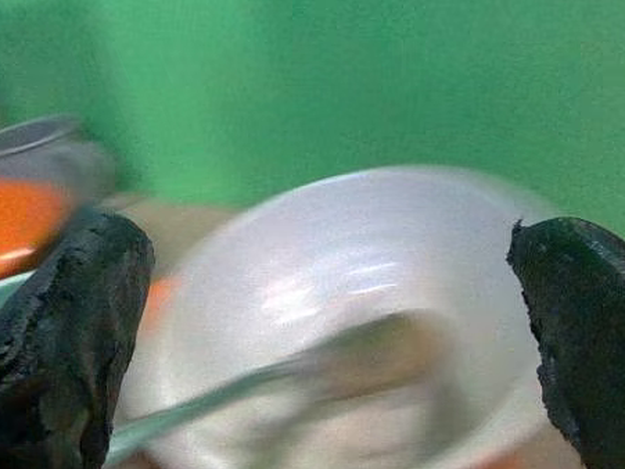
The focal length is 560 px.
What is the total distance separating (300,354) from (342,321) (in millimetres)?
26

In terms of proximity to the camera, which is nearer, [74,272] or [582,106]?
[74,272]

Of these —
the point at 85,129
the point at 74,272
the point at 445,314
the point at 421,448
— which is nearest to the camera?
the point at 74,272

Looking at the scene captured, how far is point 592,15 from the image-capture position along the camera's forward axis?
10.25 inches

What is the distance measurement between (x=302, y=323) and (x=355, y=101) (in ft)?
0.50

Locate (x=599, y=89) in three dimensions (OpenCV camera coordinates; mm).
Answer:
(142, -72, 276)

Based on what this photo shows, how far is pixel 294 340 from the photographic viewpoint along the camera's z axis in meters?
0.27

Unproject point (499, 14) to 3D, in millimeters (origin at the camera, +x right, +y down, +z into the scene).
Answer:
(95, -112, 281)

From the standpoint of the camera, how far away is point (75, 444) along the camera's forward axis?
0.07 m

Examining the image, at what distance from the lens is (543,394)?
0.10 m

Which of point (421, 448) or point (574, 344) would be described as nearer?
point (574, 344)

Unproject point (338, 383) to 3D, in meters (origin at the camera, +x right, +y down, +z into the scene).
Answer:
(0.010, 0.060, 0.233)

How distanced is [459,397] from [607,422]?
5.55 inches

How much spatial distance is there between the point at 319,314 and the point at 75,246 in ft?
0.65

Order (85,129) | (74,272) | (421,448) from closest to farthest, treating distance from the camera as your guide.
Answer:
(74,272) < (421,448) < (85,129)

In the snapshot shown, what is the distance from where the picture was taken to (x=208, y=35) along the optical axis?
38.0 centimetres

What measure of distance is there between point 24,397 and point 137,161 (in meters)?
0.44

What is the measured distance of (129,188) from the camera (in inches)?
19.75

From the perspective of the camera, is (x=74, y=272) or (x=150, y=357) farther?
(x=150, y=357)

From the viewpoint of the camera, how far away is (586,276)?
8.0 cm

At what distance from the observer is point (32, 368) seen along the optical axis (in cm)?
6.3

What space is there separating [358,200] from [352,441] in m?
0.10

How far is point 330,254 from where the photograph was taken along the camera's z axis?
0.27m
